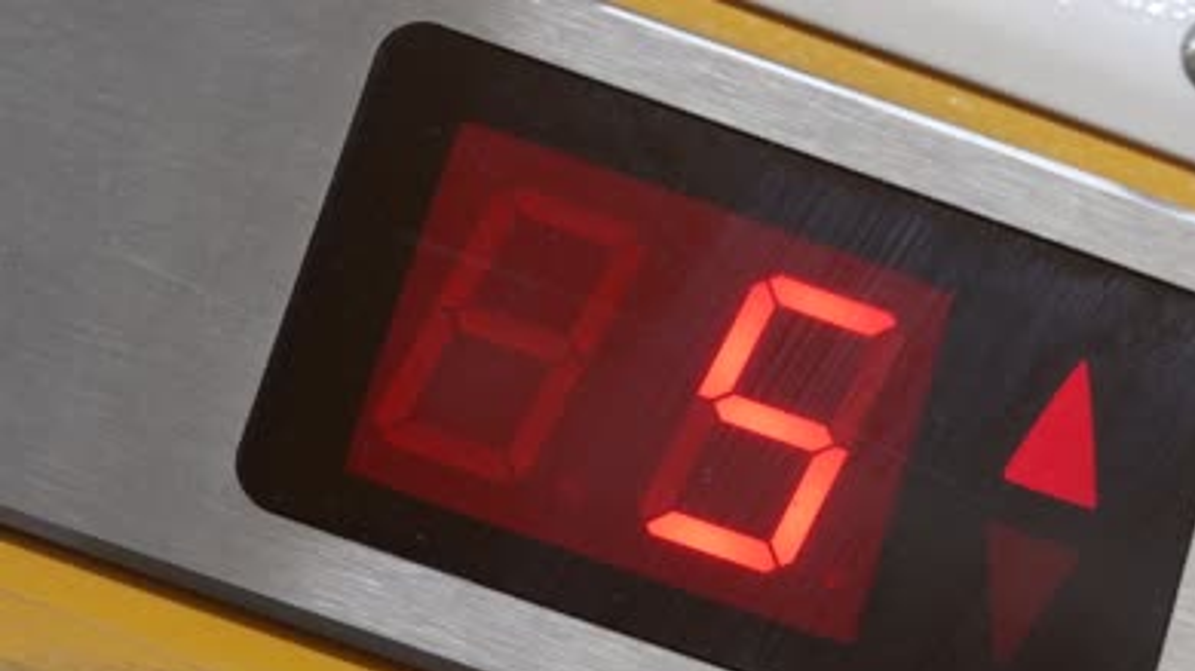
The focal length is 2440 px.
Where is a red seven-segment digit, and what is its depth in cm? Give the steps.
Location: (773, 424)
Edges: (703, 553), (841, 295)
Size in pixels = sqrt((841 - 703)^2 + (553 - 295)^2) = 293 px
True size: about 3.2 cm
Depth = focal length * true size / size in pixels = 2440 * 3.2 / 293 = 26.6 cm
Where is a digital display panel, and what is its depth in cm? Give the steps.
Location: (746, 405)
Edges: (314, 249), (1178, 562)
Size in pixels = sqrt((1178 - 314)^2 + (562 - 249)^2) = 919 px
True size: about 9.9 cm
Depth = focal length * true size / size in pixels = 2440 * 9.9 / 919 = 26.3 cm
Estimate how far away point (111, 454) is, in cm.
26.1
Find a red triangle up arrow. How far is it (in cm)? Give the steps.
Location: (1061, 445)
Edges: (1049, 494), (1083, 363)
Size in pixels = sqrt((1083 - 1049)^2 + (494 - 363)^2) = 135 px
True size: about 1.5 cm
Depth = focal length * true size / size in pixels = 2440 * 1.5 / 135 = 27.1 cm
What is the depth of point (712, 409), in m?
0.263
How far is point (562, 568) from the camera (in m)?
0.262
